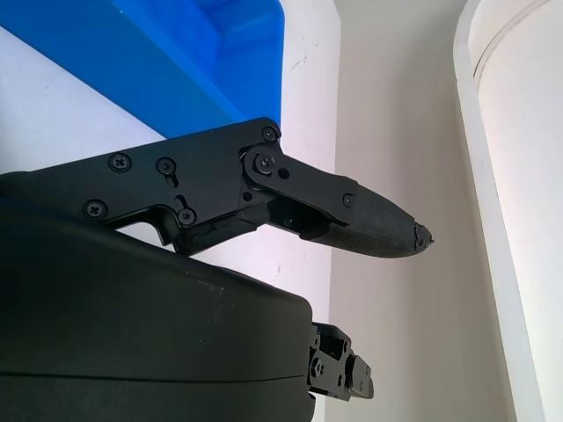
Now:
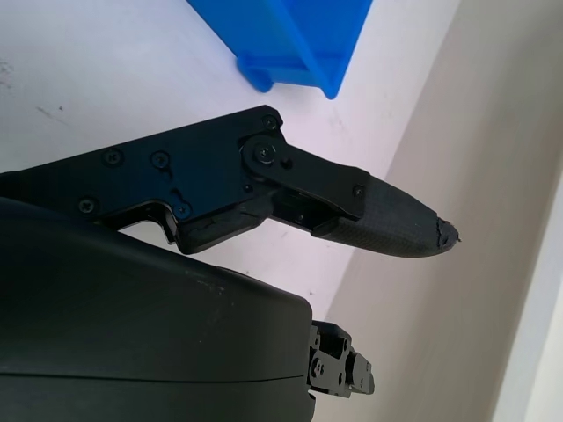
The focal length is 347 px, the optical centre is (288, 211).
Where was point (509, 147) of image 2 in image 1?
[424, 172]
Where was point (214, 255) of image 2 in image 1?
hidden
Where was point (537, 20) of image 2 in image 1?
[403, 72]
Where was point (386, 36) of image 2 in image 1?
[294, 108]
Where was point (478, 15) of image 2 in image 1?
[357, 77]
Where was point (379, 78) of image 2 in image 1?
[299, 143]
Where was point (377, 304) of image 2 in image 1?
[367, 351]
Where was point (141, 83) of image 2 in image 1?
hidden
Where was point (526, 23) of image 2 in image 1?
[396, 76]
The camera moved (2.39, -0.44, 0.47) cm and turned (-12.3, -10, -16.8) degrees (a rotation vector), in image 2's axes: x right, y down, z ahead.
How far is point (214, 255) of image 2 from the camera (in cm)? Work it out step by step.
Match in image 1: hidden, so can't triangulate
Estimated depth ≈ 29.0 cm
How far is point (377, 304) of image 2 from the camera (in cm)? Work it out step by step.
Match in image 1: (367, 351)
Lens distortion: small
Corrected for the turn = (367, 351) rotated by (12.3, 10, 16.8) degrees = (392, 300)
Shift in x = 392 - 377 = 15 px
Pixels from centre = 392 - 288 = 104 px
Depth = (focal length · move right - pixels from centre · move ahead) / shift = (347 · 2.39 - 104 · 0.47) / 15 = (829.33 - 48.88) / 15 = 780.45 / 15 = 52.0 cm
